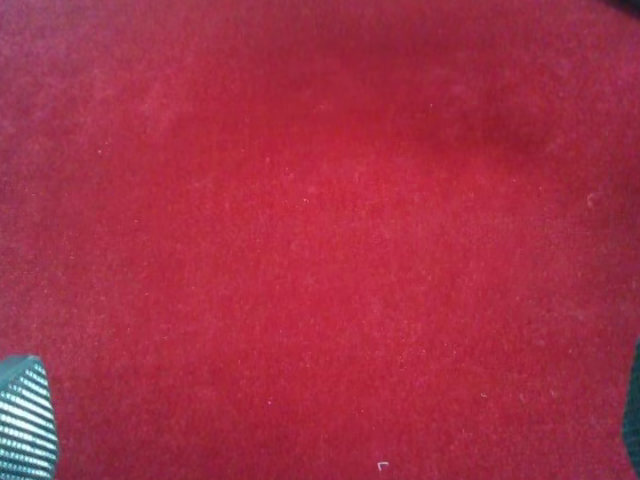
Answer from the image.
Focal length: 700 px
the surface at (632, 309) camera depth - 0.405 m
distance the surface at (392, 162) to the surface at (454, 6) - 0.169 m
sensor-to-surface at (306, 417) distance - 0.368 m
lens-to-surface at (392, 162) distance - 0.463 m
the surface at (484, 119) depth (from camera) - 0.486 m
farther object (the surface at (454, 6) | the surface at (529, 261)) - the surface at (454, 6)
